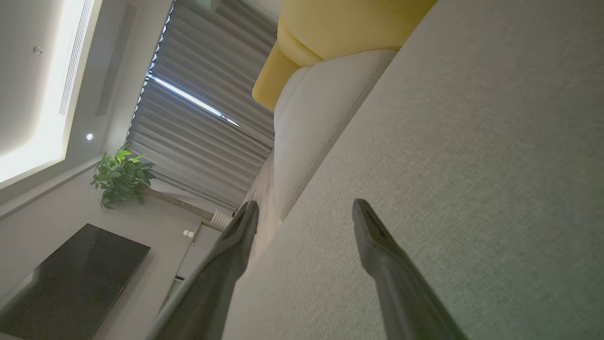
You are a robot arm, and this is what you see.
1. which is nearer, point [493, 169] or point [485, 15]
Point [493, 169].
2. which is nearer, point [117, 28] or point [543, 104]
Point [543, 104].
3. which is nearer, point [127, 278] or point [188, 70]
Point [127, 278].
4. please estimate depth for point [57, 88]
2.44 meters.
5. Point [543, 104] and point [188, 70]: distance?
3.90 meters.
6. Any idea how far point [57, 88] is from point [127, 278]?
2.24 meters.
